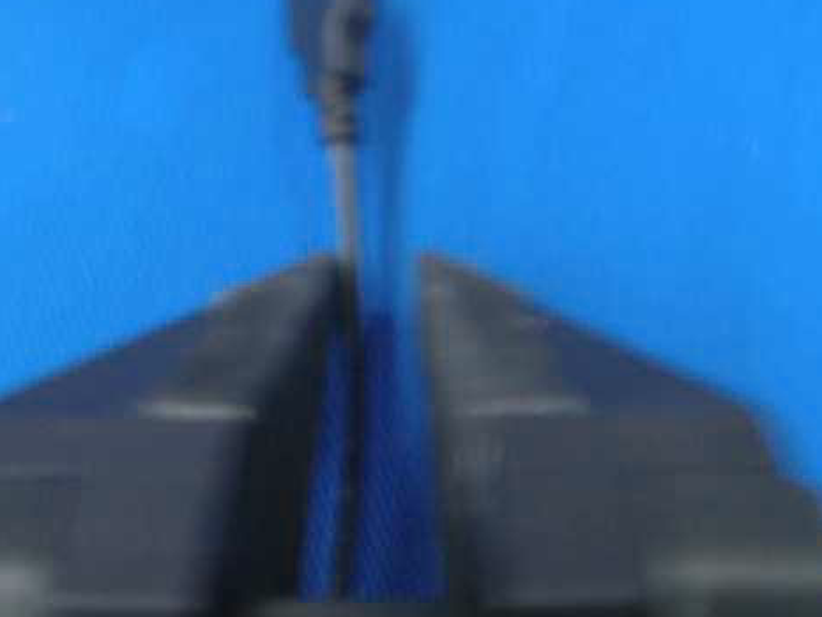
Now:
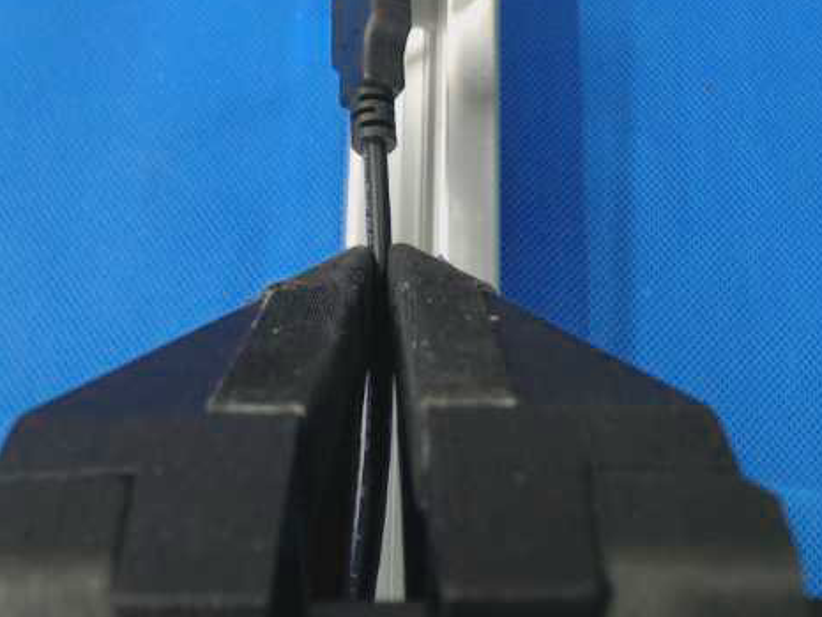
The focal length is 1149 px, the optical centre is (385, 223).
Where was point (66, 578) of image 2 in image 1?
on the gripper
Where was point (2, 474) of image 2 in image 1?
on the gripper
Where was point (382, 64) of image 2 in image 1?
moved
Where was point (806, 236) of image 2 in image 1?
out of view
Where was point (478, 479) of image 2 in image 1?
on the gripper
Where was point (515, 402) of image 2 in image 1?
on the gripper
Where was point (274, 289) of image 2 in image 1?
on the gripper
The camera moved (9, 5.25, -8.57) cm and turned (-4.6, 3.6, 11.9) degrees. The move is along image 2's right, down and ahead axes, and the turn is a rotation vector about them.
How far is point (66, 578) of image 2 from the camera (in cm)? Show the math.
Same point in image 1: it moves with the camera, so can't triangulate
Estimated depth ~ 7.7 cm
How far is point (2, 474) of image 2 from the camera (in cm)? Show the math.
Same point in image 1: it moves with the camera, so can't triangulate
Estimated depth ~ 8.2 cm
